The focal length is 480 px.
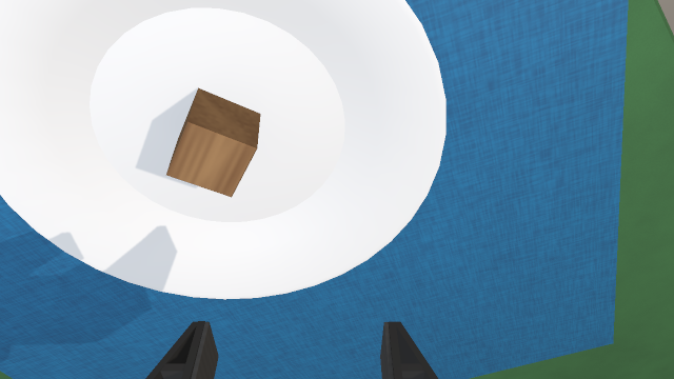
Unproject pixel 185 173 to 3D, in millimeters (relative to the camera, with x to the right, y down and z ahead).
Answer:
(-66, -7, 209)

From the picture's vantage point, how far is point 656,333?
391 millimetres

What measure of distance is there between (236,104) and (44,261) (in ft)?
0.540

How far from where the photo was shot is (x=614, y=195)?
28.5 centimetres

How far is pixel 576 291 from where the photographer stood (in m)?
0.343

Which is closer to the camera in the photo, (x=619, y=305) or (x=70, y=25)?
(x=70, y=25)

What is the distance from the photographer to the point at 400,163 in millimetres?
238

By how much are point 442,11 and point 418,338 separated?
250mm

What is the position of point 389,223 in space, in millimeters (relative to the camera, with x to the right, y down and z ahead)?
(28, 18, 257)

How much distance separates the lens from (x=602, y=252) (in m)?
0.318

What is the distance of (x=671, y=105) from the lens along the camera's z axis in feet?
0.818

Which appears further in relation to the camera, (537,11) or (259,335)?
(259,335)

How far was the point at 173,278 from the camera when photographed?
0.899ft

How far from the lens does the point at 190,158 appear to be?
205mm

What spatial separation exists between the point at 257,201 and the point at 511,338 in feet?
0.790

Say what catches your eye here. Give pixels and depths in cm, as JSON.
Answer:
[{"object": "cube", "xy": [215, 143], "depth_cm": 20.1}, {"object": "plate", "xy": [266, 58], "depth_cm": 21.0}]

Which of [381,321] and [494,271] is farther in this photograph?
[381,321]

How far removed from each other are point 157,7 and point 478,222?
0.686 feet
